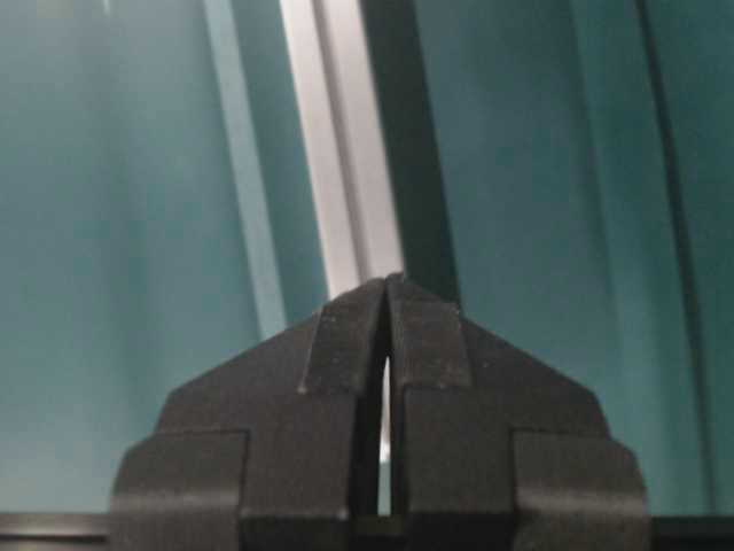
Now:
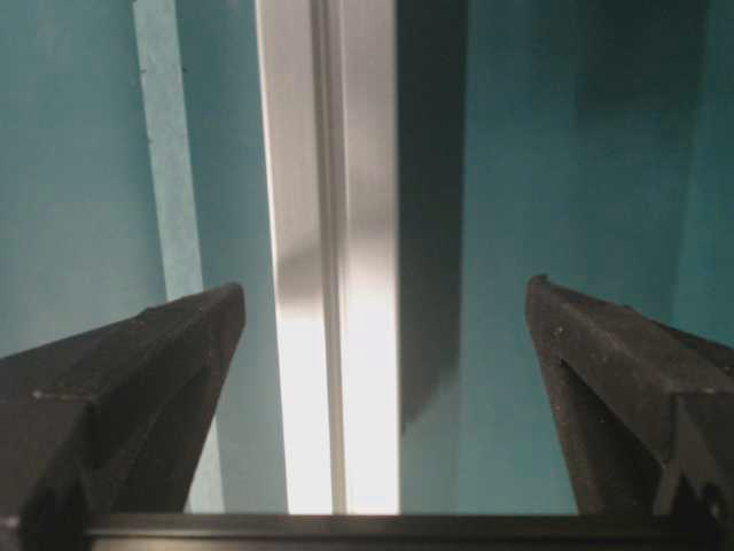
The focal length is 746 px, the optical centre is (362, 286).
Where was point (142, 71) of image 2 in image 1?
[233, 172]
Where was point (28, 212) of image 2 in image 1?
[167, 273]
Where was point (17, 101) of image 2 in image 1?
[159, 202]
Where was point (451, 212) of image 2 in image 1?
[440, 231]
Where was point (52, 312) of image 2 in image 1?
[184, 341]
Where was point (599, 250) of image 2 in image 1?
[546, 242]
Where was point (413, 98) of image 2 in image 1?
[402, 160]
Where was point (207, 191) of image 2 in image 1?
[279, 241]
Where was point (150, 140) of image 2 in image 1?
[241, 214]
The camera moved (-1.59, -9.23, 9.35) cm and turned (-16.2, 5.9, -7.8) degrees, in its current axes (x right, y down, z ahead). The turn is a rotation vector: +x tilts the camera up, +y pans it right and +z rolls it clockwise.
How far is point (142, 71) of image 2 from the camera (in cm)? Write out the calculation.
In image 1: (233, 172)
Lens distortion: small
Corrected for the turn = (233, 172) rotated by (16.2, -5.9, 7.8) degrees = (170, -90)
Parallax in y = -90 - 71 = -161 px
Pixels from centre = -90 - 286 = -376 px
Depth = (focal length * move down - pixels from centre * move ahead) / parallax = (746 * (-9.23) - (-376) * 9.35) / (-161) = (-6885.58 - (-3515.6)) / (-161) = -3369.98 / (-161) = 20.9 cm
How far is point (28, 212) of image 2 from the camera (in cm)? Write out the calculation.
In image 1: (167, 273)
Lens distortion: small
Corrected for the turn = (167, 273) rotated by (16.2, -5.9, 7.8) degrees = (88, 16)
Parallax in y = 16 - 212 = -196 px
Pixels from centre = 16 - 286 = -270 px
Depth = (focal length * move down - pixels from centre * move ahead) / parallax = (746 * (-9.23) - (-270) * 9.35) / (-196) = (-6885.58 - (-2524.5)) / (-196) = -4361.08 / (-196) = 22.3 cm
